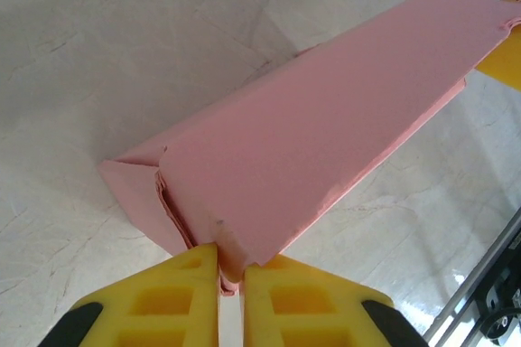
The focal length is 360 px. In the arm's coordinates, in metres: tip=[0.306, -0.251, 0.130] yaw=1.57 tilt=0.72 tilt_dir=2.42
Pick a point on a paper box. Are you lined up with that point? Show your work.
Paper box: at (322, 130)
Where the gripper would land if lowered vertically: (141, 219)
Error right in the picture ≈ 0.028 m
Error up in the picture ≈ 0.036 m
Picture right, in the arm's axes = (cos(yaw), sin(yaw)) = (cos(1.57), sin(1.57)) = (0.001, 1.000)
Picture up, in the arm's axes = (-sin(yaw), cos(yaw)) = (-1.000, 0.001)
Move = error right × picture right + error up × picture up = 0.028 × (0.001, 1.000) + 0.036 × (-1.000, 0.001) = (-0.036, 0.028) m
Goal = tip + move = (0.306, -0.251) + (-0.036, 0.028) = (0.270, -0.223) m
Distance to move = √((-0.036)² + 0.028²) = 0.046 m
Lined up (within 0.02 m)? 0.046 ≥ 0.02, so no
